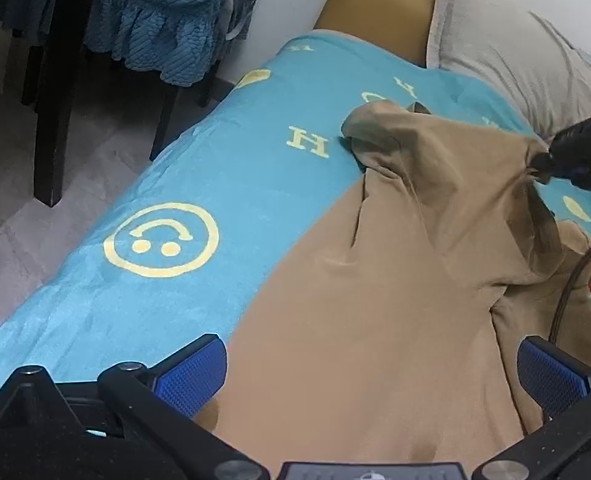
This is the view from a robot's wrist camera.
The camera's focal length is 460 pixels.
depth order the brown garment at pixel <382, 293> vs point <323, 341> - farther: brown garment at pixel <382, 293>
